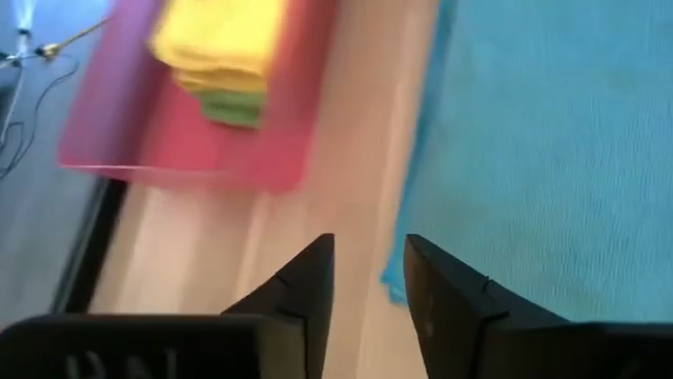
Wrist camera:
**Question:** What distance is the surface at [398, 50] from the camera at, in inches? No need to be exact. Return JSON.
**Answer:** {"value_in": 10}

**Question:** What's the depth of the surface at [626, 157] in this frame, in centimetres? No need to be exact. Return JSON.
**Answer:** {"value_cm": 17}

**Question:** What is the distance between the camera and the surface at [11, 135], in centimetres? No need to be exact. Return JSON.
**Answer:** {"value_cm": 219}

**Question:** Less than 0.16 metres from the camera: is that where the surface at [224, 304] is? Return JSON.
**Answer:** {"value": false}

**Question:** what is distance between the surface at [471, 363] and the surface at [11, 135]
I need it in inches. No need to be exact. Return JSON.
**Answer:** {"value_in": 121}

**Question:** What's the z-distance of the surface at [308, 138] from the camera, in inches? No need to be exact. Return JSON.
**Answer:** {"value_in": 10}

